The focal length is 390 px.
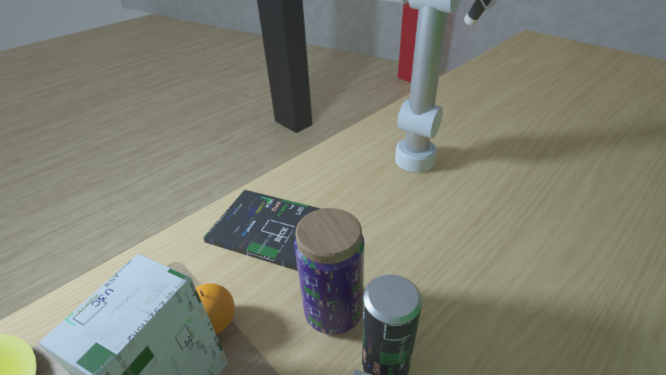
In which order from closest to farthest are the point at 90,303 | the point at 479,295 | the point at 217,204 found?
the point at 90,303
the point at 479,295
the point at 217,204

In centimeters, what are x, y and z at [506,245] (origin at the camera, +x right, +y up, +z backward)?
(25.4, -8.4, -56.7)

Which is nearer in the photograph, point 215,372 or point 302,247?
point 302,247

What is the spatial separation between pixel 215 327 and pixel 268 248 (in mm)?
145

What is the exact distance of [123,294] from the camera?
0.33 metres

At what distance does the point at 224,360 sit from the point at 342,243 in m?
0.20

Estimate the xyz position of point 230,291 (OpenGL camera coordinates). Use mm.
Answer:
(-138, -140, -522)

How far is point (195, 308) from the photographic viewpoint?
363 mm

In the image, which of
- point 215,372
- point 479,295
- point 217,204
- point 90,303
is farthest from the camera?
point 217,204

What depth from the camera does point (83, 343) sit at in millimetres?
299

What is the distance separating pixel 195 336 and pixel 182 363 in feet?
0.08

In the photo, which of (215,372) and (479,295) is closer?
(215,372)

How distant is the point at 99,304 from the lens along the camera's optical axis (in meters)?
0.33

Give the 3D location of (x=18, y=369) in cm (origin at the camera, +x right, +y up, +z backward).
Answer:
(-35.4, -20.5, -43.7)

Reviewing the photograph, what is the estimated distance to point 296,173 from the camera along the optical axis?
71.6 cm

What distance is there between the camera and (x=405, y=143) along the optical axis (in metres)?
0.70

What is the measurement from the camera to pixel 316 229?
0.40 metres

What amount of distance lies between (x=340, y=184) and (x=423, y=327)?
0.29 metres

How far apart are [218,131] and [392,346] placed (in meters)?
2.21

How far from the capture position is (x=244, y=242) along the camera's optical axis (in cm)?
57.4

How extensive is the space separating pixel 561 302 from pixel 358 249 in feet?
0.95

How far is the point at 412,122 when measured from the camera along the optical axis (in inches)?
25.66

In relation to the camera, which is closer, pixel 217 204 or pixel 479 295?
pixel 479 295
